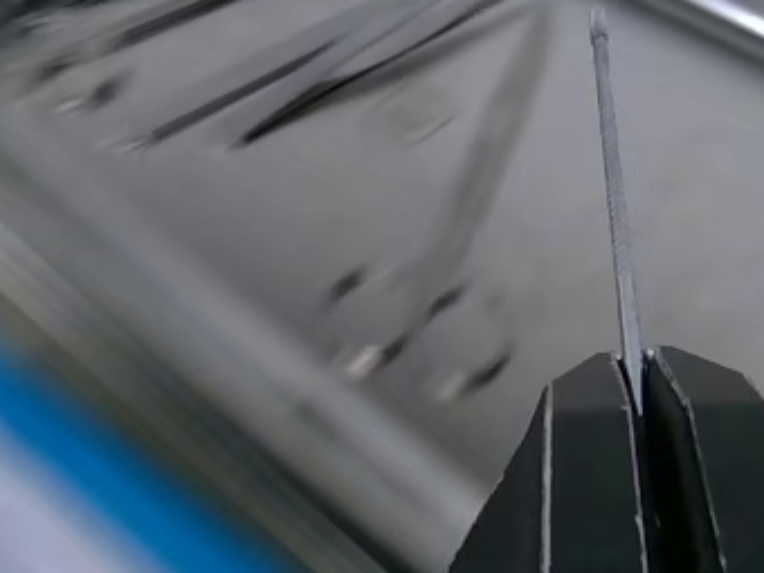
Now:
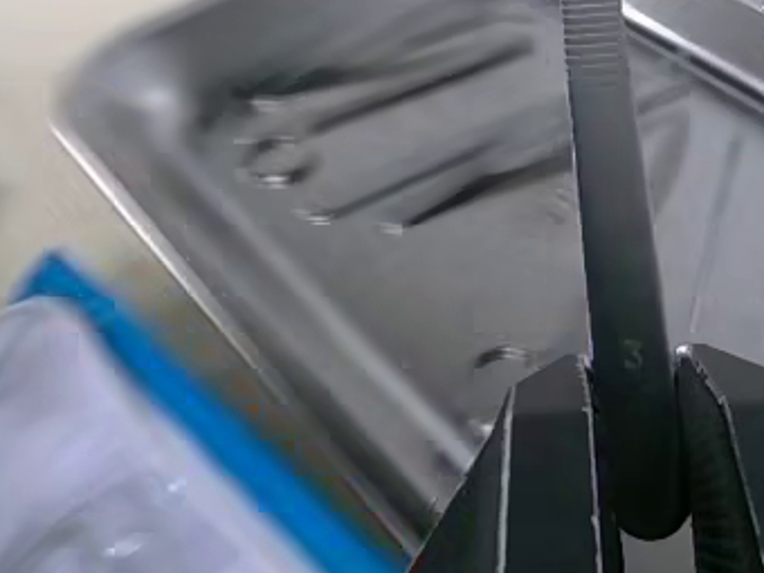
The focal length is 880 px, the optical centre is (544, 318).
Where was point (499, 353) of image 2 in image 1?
[358, 280]
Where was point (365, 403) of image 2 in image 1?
[208, 353]
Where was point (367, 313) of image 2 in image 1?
[201, 249]
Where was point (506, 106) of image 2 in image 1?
[343, 4]
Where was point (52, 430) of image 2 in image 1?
out of view
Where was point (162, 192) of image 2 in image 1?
out of view
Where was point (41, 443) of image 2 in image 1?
out of view
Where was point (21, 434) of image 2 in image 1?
out of view
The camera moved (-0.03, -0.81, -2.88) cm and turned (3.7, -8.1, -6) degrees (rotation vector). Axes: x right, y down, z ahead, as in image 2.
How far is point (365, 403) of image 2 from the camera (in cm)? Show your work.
Match in image 1: (208, 353)
Lens distortion: small
Without the rotation = (208, 353) rotated by (-3.7, 8.1, 6) degrees = (338, 380)
Disparity in x = 338 - 365 = -27 px
Pixels from centre = 338 - 544 = -206 px
Depth = (focal length × move right - pixels from centre × move ahead) / disparity = (880 × (-0.03) - (-206) × (-2.88)) / (-27) = (-26.4 - 593.28) / (-27) = -619.68 / (-27) = 23.0 cm
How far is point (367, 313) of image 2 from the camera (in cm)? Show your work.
Match in image 1: (201, 249)
Lens distortion: small
Without the rotation = (201, 249) rotated by (-3.7, 8.1, 6) degrees = (344, 280)
Disparity in y = 280 - 313 = -33 px
Pixels from centre = 280 - 318 = -38 px
Depth = (focal length × move down - pixels from centre × move ahead) / disparity = (880 × (-0.81) - (-38) × (-2.88)) / (-33) = (-712.8 - 109.44) / (-33) = -822.24 / (-33) = 24.9 cm
